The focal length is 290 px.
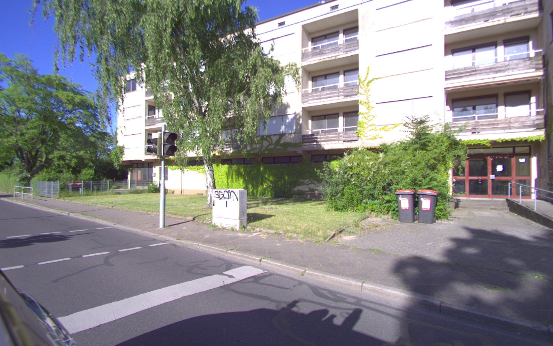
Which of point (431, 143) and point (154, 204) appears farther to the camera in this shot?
point (154, 204)

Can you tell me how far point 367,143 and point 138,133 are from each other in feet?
72.7

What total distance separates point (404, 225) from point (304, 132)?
11.7 m

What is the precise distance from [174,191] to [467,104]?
23.9 meters

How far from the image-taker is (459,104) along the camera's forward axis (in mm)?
16181

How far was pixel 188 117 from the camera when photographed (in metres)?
11.3

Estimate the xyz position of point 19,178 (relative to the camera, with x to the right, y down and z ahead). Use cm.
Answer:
(-2596, 59, 2951)

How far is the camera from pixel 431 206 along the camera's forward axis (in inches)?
360

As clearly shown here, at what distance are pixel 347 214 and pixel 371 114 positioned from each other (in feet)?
28.4

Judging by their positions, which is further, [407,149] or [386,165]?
[407,149]

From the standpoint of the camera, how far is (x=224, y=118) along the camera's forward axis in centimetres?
1116

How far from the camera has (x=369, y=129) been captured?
56.6 ft

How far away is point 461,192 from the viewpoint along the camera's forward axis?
919 cm

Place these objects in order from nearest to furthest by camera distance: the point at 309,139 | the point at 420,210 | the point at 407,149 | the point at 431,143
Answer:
the point at 420,210 → the point at 431,143 → the point at 407,149 → the point at 309,139

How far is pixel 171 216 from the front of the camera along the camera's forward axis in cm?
1123

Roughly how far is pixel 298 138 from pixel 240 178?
6.48 meters

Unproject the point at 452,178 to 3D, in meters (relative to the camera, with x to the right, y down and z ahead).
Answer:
(5.98, 0.21, 9.53)

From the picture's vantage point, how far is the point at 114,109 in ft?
37.5

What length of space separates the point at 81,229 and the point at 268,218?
6184mm

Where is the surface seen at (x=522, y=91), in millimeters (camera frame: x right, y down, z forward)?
(12807, -4015, 14712)

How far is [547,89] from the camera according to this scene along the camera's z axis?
44.1ft

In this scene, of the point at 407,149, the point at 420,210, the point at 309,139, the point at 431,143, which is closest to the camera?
the point at 420,210

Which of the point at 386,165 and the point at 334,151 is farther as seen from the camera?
the point at 334,151
